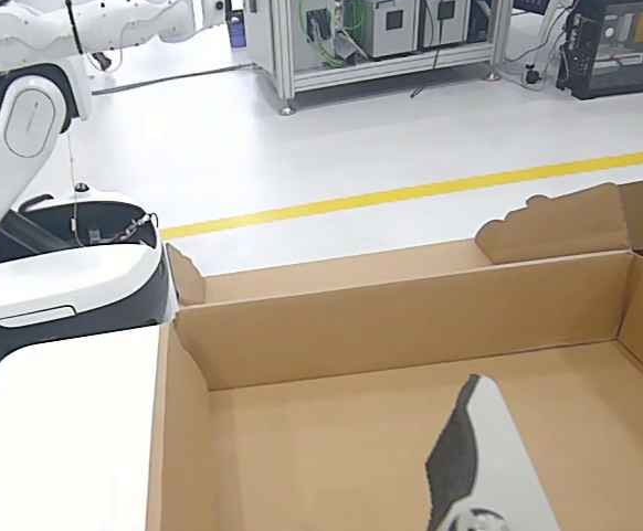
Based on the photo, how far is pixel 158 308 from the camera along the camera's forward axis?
1378 mm

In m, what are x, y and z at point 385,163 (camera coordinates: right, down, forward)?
(0.257, -0.424, 2.469)

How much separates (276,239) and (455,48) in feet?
6.071

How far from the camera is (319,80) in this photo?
309.0 centimetres

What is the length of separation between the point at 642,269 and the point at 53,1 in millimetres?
1066

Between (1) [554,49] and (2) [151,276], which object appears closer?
(2) [151,276]

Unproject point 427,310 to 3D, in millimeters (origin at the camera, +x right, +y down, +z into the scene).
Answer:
(70, 32, 387)

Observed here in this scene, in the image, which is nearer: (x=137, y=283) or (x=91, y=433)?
(x=91, y=433)

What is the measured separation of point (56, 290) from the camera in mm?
1182

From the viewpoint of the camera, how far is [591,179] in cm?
228.5

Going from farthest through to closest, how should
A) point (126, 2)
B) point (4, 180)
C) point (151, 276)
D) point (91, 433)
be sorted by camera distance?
point (151, 276) → point (4, 180) → point (126, 2) → point (91, 433)

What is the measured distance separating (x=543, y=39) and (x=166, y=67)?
2396mm

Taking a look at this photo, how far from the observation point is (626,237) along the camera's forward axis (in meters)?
0.412

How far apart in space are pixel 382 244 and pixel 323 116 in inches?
50.01

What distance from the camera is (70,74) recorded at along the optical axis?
1.160 metres

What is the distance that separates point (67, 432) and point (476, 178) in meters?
2.164

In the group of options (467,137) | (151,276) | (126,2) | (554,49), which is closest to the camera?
(126,2)

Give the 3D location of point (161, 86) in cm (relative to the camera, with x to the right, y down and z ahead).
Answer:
(-106.8, -122.4, 363.5)

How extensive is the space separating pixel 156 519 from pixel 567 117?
2.928 metres

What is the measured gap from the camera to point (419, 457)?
328 mm

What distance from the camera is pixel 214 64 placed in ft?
13.007

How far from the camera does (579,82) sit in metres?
3.004

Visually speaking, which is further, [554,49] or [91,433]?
[554,49]
